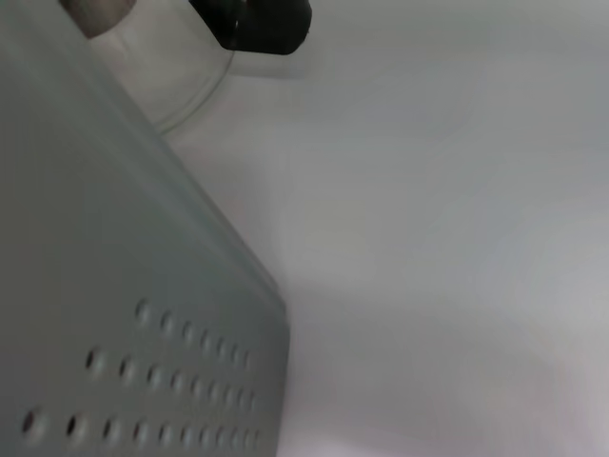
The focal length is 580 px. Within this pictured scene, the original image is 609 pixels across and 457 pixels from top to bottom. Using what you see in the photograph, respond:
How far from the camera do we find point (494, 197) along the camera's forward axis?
0.215 meters

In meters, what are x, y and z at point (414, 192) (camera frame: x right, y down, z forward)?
(0.045, -0.015, 0.223)

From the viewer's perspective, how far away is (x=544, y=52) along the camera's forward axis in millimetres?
231

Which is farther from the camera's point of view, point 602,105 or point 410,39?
point 410,39

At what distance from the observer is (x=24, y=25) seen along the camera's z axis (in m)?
0.076

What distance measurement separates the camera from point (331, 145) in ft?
0.785

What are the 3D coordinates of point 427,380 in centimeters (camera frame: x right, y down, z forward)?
(4.4, 5.1, 20.0)

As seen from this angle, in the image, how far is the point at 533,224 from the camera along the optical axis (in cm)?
20.9

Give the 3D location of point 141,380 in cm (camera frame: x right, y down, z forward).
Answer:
(-2.8, 2.7, 10.6)

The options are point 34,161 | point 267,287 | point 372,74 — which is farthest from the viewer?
point 372,74

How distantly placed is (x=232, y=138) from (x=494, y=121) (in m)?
0.107

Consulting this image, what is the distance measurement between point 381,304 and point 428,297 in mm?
17

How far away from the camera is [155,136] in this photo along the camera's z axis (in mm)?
116

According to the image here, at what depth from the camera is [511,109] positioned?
8.90 inches

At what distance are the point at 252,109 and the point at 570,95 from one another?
0.127m

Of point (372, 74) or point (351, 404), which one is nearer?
point (351, 404)

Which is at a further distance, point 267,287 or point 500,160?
point 500,160

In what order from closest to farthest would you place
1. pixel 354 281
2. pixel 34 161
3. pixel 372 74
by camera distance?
pixel 34 161, pixel 354 281, pixel 372 74

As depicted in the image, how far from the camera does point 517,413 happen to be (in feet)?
0.623

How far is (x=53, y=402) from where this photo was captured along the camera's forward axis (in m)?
0.083

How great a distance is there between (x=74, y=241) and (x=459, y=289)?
0.502 ft

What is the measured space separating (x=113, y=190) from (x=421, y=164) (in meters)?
0.156
